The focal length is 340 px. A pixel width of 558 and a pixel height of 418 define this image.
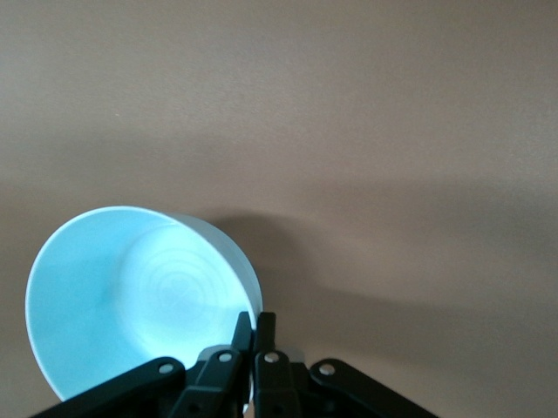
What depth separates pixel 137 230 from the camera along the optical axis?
0.614ft

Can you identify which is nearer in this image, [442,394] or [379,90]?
[379,90]

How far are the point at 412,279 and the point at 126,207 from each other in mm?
166

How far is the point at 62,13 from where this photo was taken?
0.225 meters

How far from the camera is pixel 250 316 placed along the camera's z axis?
0.476ft

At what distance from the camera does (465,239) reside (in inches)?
7.72

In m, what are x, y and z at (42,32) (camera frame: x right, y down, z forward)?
(-0.164, -0.122, 0.230)

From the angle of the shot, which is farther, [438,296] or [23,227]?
[23,227]

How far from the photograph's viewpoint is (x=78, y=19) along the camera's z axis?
22.3 cm

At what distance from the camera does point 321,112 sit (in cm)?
20.1

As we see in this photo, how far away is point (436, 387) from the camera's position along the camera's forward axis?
0.215m

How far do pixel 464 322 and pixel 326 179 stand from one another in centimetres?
12.1

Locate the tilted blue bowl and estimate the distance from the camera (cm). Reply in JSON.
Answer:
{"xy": [123, 296], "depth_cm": 19.8}

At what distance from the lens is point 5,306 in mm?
281

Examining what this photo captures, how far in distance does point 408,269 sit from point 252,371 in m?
0.123

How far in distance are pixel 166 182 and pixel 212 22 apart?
4.16 inches

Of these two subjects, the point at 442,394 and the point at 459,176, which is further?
the point at 442,394

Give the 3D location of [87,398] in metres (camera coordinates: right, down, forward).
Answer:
(-0.056, 0.054, 0.096)
